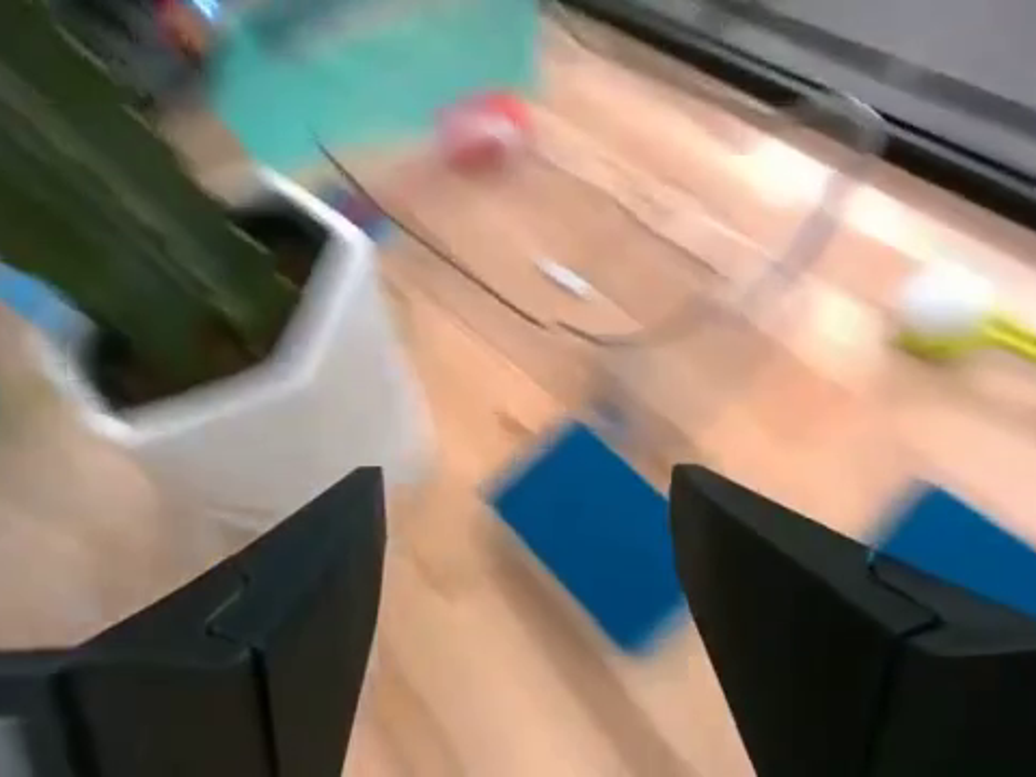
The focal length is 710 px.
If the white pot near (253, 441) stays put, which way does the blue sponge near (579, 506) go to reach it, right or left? left
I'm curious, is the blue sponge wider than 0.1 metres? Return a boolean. False
